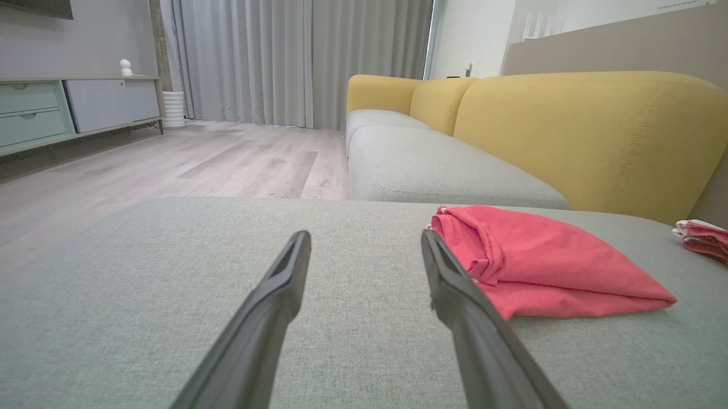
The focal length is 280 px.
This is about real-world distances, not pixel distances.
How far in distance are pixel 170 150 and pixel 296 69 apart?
1.857 metres

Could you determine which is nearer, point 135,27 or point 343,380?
point 343,380

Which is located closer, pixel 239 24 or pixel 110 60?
pixel 110 60

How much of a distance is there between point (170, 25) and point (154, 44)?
0.684 m

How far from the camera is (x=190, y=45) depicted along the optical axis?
3074 millimetres

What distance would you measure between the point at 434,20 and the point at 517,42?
180.3 cm

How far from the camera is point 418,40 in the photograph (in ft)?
10.546

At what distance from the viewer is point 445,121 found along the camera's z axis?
1753mm

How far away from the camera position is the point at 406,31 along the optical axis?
10.394 feet

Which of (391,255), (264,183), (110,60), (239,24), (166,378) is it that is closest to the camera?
(166,378)

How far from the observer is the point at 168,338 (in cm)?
19.6

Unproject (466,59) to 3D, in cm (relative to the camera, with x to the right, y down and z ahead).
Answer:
(82.3, -125.7, 219.4)

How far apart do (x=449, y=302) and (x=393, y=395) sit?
122mm

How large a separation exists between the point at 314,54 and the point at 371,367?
12.063 ft

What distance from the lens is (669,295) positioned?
25.2 cm

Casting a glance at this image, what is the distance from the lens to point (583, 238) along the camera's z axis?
0.309 metres

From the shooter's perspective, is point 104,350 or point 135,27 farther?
point 135,27

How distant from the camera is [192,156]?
6.383 ft

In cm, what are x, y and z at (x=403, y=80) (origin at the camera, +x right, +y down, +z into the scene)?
(38.2, -131.4, 265.9)

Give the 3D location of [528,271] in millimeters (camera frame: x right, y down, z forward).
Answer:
(153, 51, 256)

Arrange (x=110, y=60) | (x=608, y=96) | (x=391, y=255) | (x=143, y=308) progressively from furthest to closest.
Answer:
1. (x=110, y=60)
2. (x=608, y=96)
3. (x=391, y=255)
4. (x=143, y=308)

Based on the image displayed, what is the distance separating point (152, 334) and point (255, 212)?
224mm

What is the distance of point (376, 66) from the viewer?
130.03 inches
